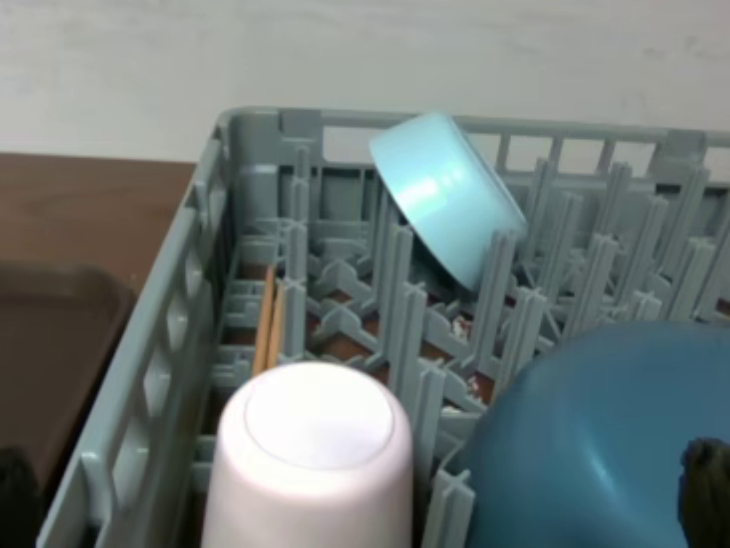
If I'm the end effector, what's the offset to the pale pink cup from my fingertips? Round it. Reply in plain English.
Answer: To touch the pale pink cup, the robot must shift its gripper 1 centimetre to the left, 6 centimetres down and 5 centimetres forward.
